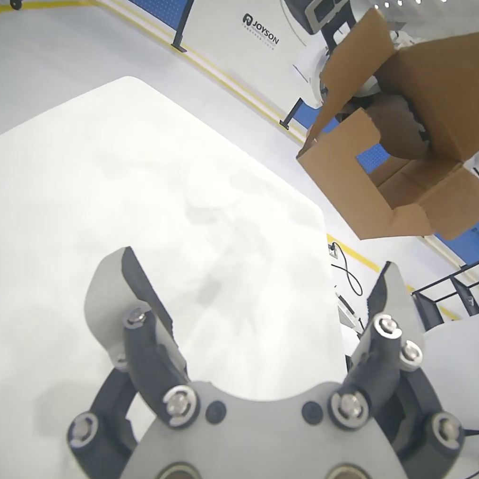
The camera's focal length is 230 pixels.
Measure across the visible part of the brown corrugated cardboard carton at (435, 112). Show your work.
Actual size ≈ 10.0 cm
Endpoints: (435, 41), (437, 232)
Apparent size = √((437 - 435)² + (232 - 41)²) = 191 px
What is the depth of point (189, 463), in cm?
4.7
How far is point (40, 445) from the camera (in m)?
0.149
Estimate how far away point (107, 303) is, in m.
0.076
